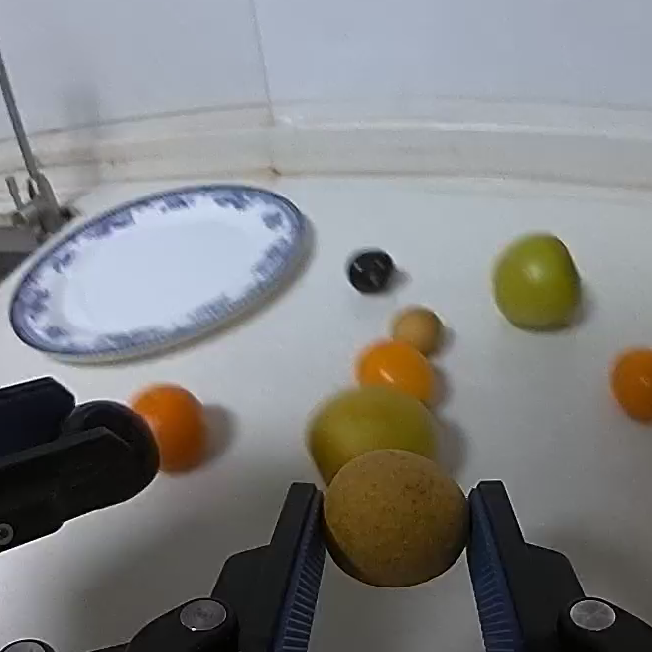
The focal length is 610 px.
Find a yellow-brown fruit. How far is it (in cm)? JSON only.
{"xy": [397, 532], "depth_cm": 11.2}
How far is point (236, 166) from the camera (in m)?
0.540
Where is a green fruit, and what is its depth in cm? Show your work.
Position in the image: (536, 281)
Edge pixels: (536, 233), (536, 331)
Apparent size = 331 − 233 = 98 px
Real size ≈ 5.1 cm
Depth = focal length × real size ÷ apparent size = 610 × 5.1 ÷ 98 = 31.7 cm
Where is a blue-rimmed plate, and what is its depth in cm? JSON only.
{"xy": [164, 271], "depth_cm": 41.2}
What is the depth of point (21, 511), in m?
0.113
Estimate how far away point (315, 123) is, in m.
0.506
